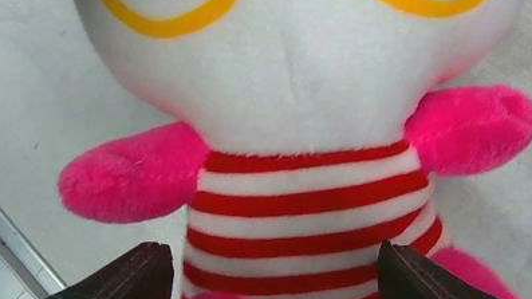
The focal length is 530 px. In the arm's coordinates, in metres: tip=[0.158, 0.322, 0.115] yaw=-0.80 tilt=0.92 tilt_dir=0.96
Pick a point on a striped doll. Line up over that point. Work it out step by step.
Striped doll: pixel (296, 19)
Going straight down, the gripper lands at: (264, 248)
Error right in the picture ≈ 0.014 m
Error up in the picture ≈ 0.056 m
Picture right, in the arm's axes = (cos(yaw), sin(yaw)) = (cos(-0.80), sin(-0.80)) = (0.697, -0.717)
Picture up, in the arm's axes = (-sin(yaw), cos(yaw)) = (0.717, 0.697)
Move = error right · picture right + error up · picture up = 0.014 · (0.697, -0.717) + 0.056 · (0.717, 0.697) = (0.050, 0.029) m
Target = tip + move = (0.158, 0.322) + (0.050, 0.029) = (0.208, 0.351) m
Length of the move = √(0.050² + 0.029²) = 0.058 m
Lined up before the move (within 0.02 m)? 0.058 ≥ 0.02, so no
